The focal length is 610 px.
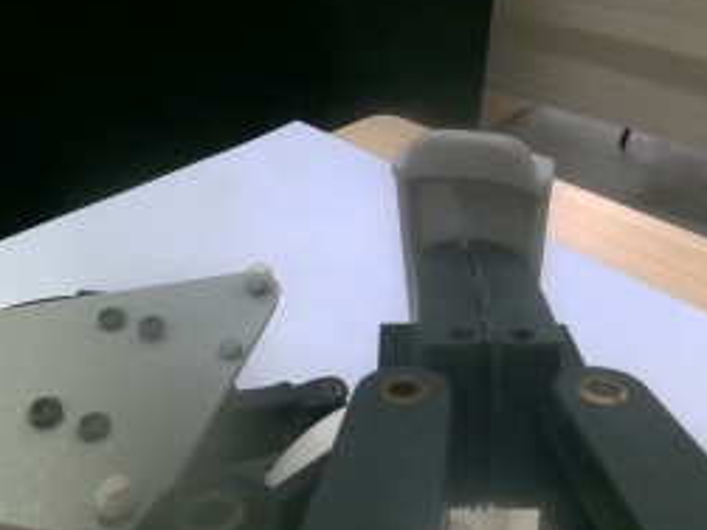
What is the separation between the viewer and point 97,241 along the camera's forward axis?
42.5 centimetres

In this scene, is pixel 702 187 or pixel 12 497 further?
pixel 702 187

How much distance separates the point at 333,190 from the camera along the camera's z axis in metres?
0.452

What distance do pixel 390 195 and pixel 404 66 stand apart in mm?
738

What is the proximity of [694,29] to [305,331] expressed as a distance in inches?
49.42

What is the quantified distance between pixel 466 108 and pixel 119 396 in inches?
51.65

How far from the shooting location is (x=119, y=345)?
109 mm

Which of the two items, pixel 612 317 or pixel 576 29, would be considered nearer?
pixel 612 317

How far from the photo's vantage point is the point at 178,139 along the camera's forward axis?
82.2 centimetres

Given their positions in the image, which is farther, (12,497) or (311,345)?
(311,345)

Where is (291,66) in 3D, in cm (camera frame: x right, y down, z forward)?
(-8.9, -29.4, 91.1)

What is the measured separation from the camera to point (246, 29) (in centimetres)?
83.3

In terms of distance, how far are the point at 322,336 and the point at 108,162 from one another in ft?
1.775

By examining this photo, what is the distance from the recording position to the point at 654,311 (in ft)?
1.048

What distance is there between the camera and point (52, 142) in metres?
0.708

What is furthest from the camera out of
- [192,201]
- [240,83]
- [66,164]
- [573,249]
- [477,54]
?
[477,54]

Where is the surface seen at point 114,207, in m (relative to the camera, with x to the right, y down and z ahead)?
(-0.172, -0.042, 0.460)

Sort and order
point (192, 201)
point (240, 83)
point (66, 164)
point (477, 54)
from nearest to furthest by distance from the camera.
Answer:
point (192, 201), point (66, 164), point (240, 83), point (477, 54)

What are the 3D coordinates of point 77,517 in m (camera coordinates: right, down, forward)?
(-0.030, 0.028, 0.071)

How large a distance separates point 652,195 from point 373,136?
4.325ft

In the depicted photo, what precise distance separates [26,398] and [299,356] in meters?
0.225

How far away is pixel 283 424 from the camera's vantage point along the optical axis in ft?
0.567

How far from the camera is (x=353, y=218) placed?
41.8 cm
